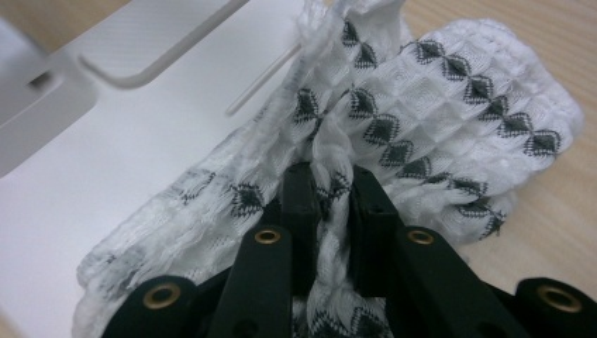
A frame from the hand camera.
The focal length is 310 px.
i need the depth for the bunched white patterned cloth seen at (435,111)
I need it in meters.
0.103 m
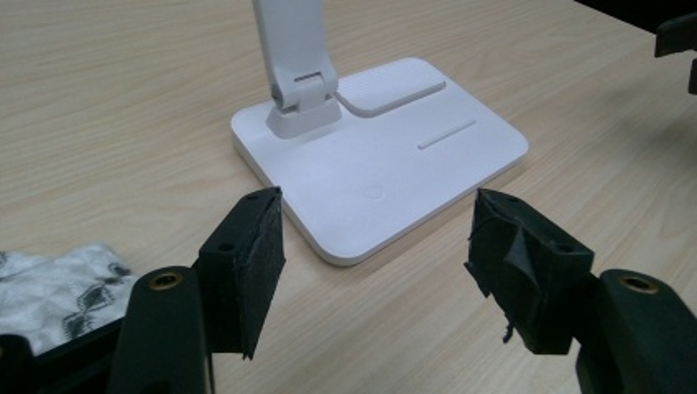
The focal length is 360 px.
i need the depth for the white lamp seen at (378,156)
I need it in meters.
0.212 m
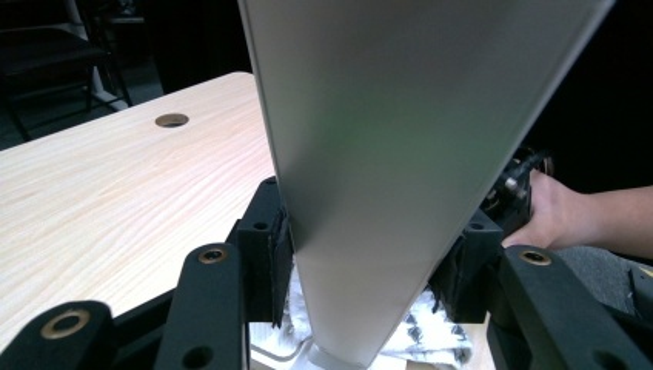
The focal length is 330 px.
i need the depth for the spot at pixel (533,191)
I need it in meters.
0.264 m
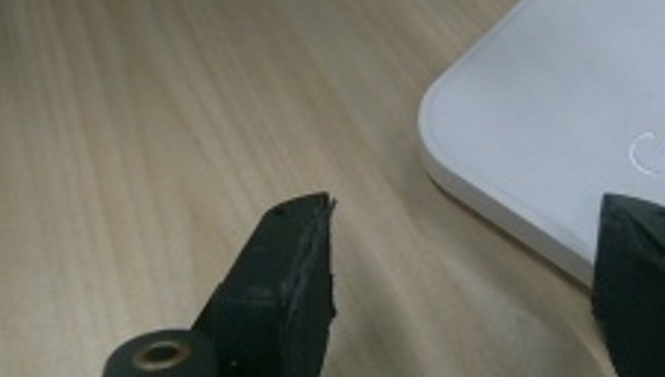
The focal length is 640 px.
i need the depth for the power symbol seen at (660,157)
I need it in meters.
0.103 m
